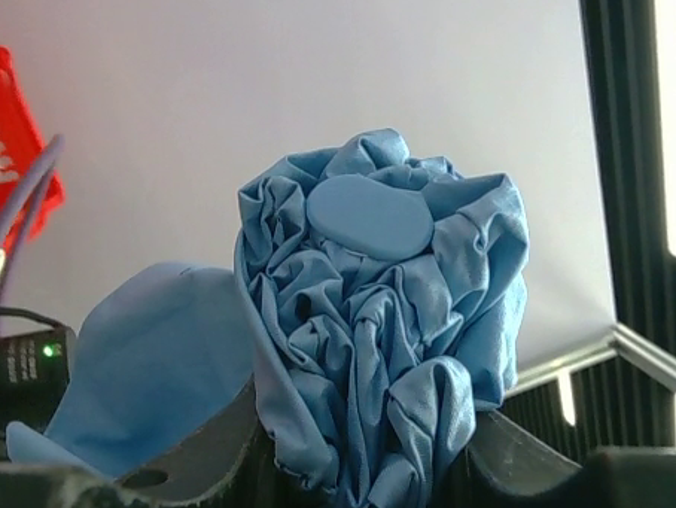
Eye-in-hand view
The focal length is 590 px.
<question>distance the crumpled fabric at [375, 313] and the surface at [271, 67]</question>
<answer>It comes to 67.0 cm.</answer>
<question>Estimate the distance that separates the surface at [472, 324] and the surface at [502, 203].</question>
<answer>Best guess: 2.3 cm.</answer>
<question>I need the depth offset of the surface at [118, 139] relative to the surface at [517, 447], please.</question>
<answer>About 62.4 cm further away.</answer>
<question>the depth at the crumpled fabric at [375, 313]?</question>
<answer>I'd say 9.5 cm.</answer>
